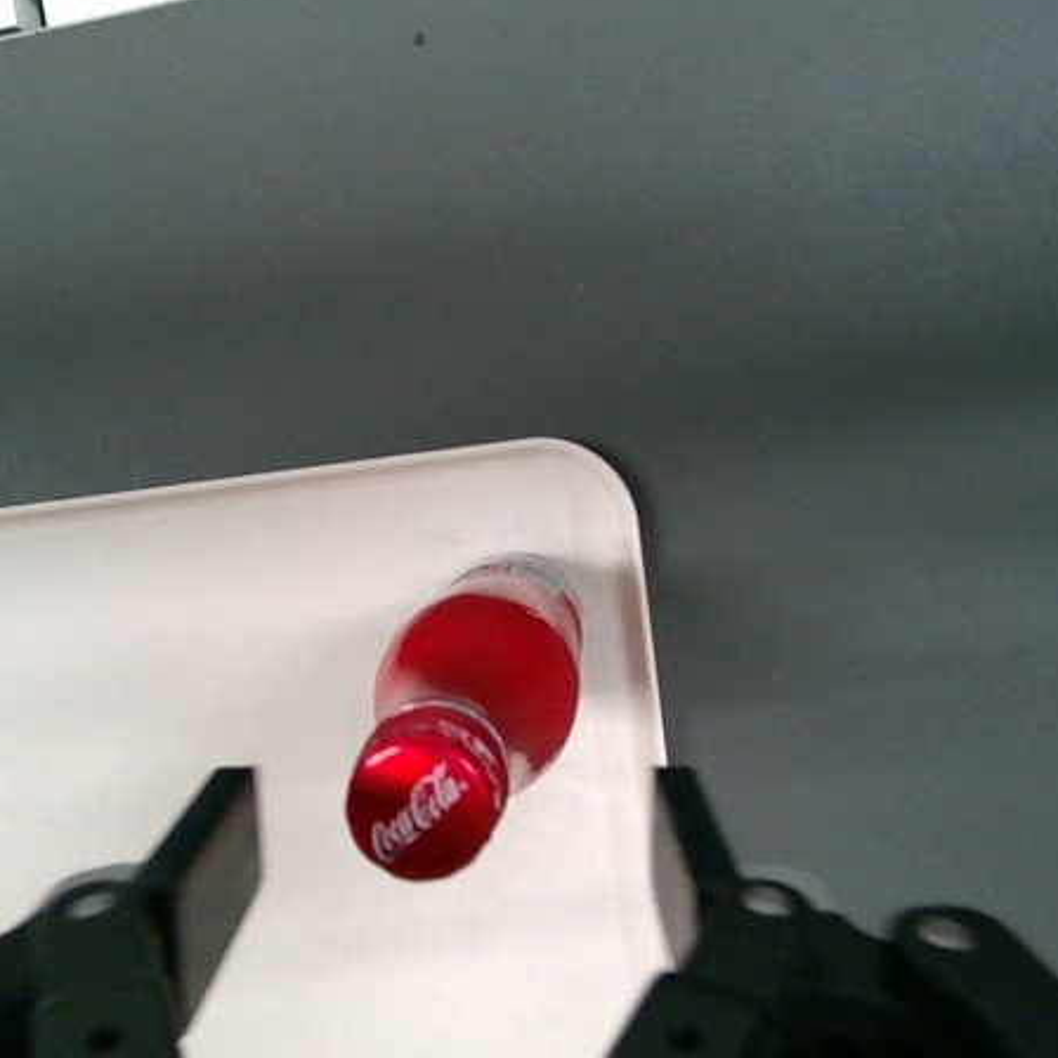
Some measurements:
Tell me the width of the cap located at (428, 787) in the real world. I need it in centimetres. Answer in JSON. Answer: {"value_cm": 2.5}
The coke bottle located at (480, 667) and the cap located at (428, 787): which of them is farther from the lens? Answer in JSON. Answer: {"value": "coke bottle"}
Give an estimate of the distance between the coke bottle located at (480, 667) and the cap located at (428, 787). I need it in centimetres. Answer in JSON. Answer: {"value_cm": 5.7}
